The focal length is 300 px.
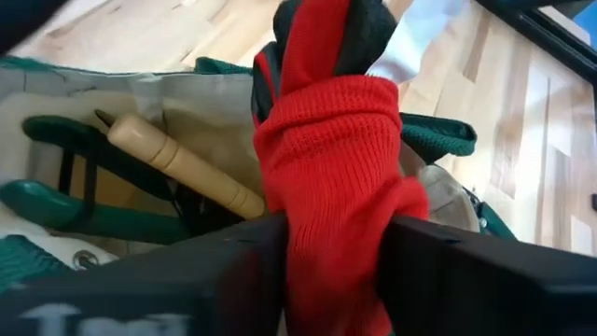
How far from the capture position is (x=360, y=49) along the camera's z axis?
0.318ft

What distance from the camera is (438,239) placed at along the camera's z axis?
64 millimetres

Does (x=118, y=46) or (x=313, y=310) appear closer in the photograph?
(x=313, y=310)

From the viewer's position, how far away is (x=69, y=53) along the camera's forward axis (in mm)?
260

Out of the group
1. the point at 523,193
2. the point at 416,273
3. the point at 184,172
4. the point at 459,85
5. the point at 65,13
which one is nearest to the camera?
the point at 416,273

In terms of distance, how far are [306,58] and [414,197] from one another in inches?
2.25

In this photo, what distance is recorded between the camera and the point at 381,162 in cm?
8.9

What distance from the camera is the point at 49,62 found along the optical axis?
25.1cm

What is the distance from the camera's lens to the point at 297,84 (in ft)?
0.32

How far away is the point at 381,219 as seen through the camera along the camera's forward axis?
8.6 centimetres

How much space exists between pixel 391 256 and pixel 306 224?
2.5 cm

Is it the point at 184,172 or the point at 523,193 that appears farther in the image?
the point at 523,193

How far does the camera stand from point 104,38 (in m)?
0.28

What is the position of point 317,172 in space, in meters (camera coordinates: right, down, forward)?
(0.005, 0.000, 0.090)

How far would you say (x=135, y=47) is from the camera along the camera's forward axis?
28.3 cm

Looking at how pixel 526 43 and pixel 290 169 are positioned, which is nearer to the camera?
pixel 290 169

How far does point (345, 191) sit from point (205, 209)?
0.13 m

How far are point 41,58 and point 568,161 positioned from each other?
641 millimetres

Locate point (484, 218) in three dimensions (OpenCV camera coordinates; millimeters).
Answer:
(197, 51, 320)

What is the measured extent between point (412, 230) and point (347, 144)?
1.19 inches

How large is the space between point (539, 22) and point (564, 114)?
19.3 cm

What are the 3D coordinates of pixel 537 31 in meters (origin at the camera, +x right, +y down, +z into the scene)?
(0.430, -0.253, 0.542)

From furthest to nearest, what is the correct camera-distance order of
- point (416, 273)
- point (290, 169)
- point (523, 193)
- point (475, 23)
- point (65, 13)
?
point (475, 23)
point (523, 193)
point (65, 13)
point (290, 169)
point (416, 273)
